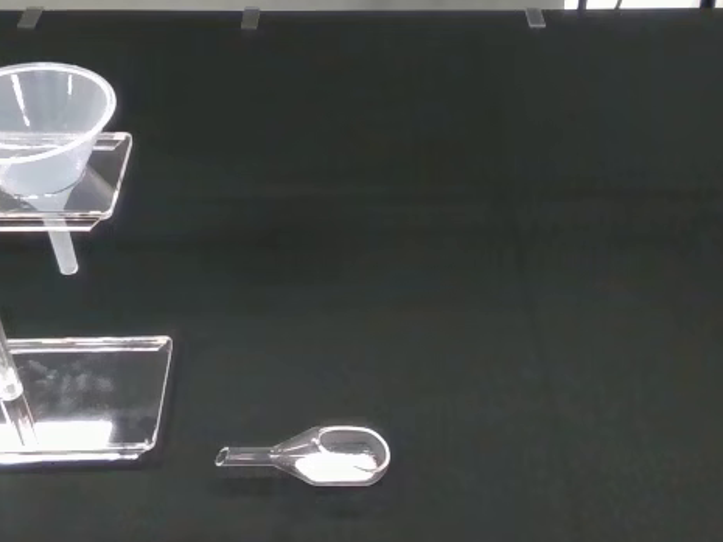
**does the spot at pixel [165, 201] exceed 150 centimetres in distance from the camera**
no

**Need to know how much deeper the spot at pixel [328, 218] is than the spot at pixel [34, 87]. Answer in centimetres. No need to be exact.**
26 centimetres

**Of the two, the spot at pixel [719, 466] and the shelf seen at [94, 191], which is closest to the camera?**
the shelf seen at [94, 191]

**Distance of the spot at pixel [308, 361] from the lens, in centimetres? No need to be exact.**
66 centimetres

